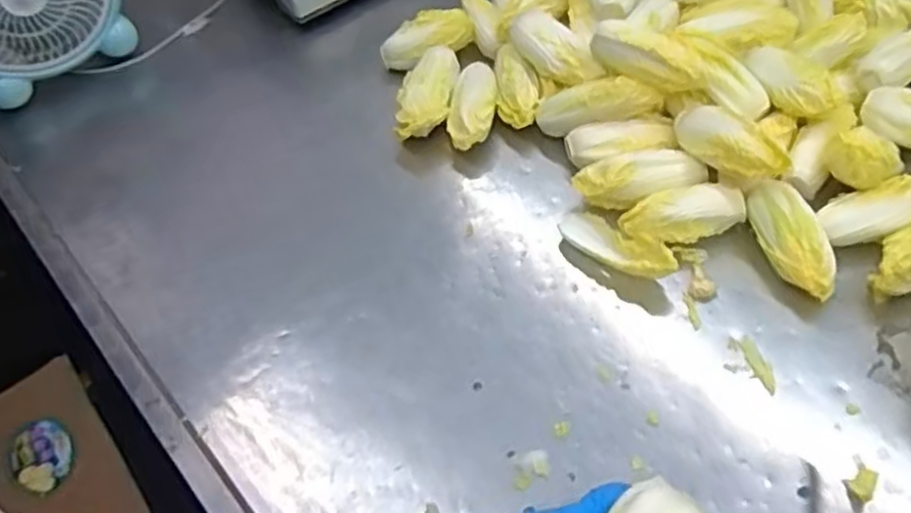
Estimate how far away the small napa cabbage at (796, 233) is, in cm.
65.1
